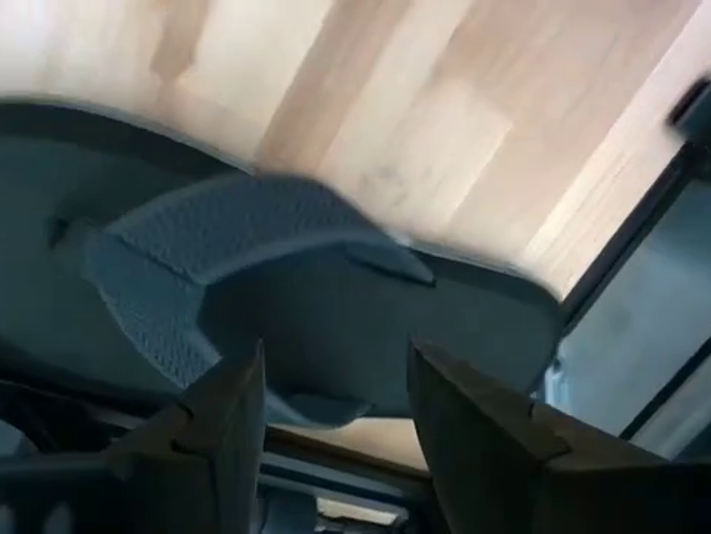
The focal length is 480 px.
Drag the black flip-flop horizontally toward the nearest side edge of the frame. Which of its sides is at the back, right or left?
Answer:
Right
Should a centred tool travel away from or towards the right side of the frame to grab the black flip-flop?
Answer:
Away from
